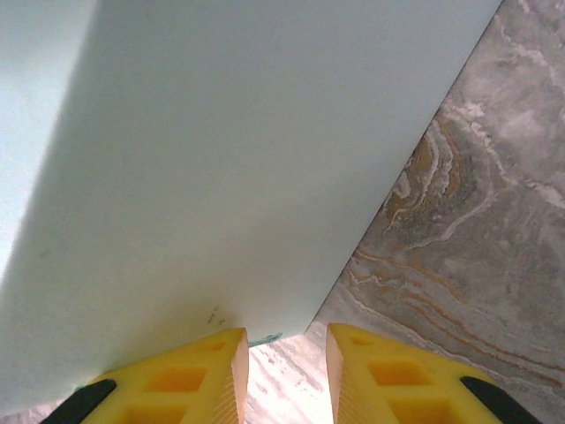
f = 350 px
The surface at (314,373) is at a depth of 12.7 centimeters.
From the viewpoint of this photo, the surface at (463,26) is 9.6 centimeters away.
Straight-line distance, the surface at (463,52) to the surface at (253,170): 8.1 centimeters.
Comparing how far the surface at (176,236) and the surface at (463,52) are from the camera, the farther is the surface at (463,52).
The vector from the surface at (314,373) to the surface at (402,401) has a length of 7.4 centimeters.
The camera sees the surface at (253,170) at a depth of 6.7 centimeters.
